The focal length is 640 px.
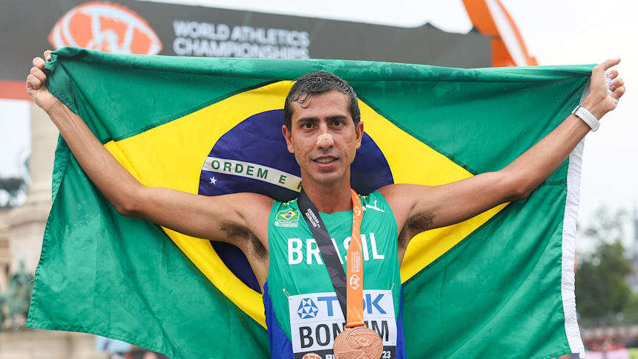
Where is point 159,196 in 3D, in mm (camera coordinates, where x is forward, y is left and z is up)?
(3477, 859, -92)

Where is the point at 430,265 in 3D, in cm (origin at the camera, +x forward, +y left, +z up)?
(412, -71, -55)

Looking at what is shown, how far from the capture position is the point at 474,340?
13.2 ft

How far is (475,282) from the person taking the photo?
4090 millimetres

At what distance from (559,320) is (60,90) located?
3.25 m

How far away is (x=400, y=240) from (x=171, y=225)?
1278 mm

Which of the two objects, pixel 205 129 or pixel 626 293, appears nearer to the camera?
pixel 205 129

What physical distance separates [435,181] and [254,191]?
118 centimetres

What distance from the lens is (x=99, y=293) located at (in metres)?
3.56

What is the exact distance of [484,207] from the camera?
12.5 feet

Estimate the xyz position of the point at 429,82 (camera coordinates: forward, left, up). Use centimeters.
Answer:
(411, -71, 62)

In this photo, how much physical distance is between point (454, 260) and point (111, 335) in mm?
2119

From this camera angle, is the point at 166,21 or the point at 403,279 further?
the point at 166,21

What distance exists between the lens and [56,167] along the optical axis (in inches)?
140

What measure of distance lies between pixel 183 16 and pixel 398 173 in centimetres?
1028

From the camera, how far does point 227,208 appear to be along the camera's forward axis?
3555 mm

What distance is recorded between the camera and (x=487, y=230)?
4.14m

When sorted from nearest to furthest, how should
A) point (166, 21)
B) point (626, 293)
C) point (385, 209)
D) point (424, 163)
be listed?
point (385, 209)
point (424, 163)
point (166, 21)
point (626, 293)

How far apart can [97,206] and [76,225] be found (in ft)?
0.52

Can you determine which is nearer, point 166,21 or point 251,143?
point 251,143

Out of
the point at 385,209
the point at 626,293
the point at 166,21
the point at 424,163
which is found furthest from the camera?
the point at 626,293

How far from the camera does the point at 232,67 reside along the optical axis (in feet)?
12.5

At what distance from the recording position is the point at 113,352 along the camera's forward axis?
1290 centimetres
